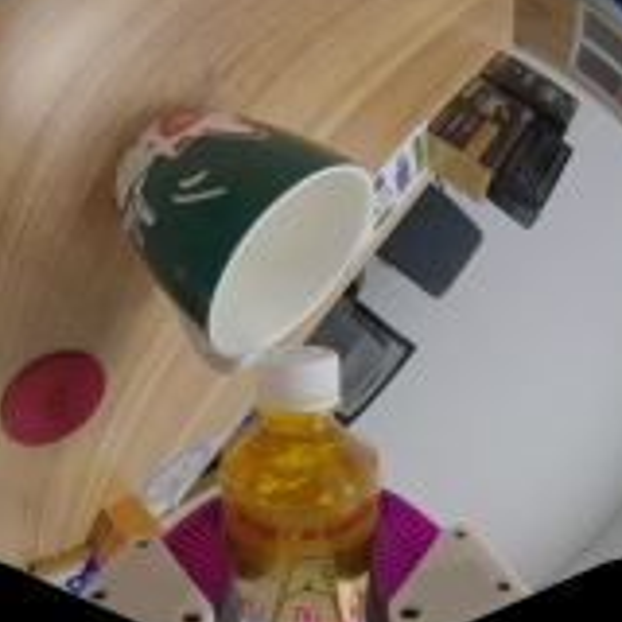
Which is nearer in depth, the surface at <141, 421> or the surface at <138, 468>?
[a] the surface at <138, 468> [b] the surface at <141, 421>
[b]
From where the camera stands, is the surface at <336, 99> or the red coaster seen at <52, 398> closer?
[a] the red coaster seen at <52, 398> [b] the surface at <336, 99>
[a]
Depth to the surface at <340, 351>, please.
[a] 1.097 m [b] 2.269 m [c] 4.692 m
[a]
What depth would a depth sensor at the camera report for the surface at <227, 483>?
[a] 0.053 m [b] 0.017 m [c] 0.094 m [d] 0.030 m
[c]
Looking at this photo, what's the depth of the surface at <200, 277>?
[a] 0.398 m [b] 0.097 m [c] 0.155 m [d] 0.248 m
[b]
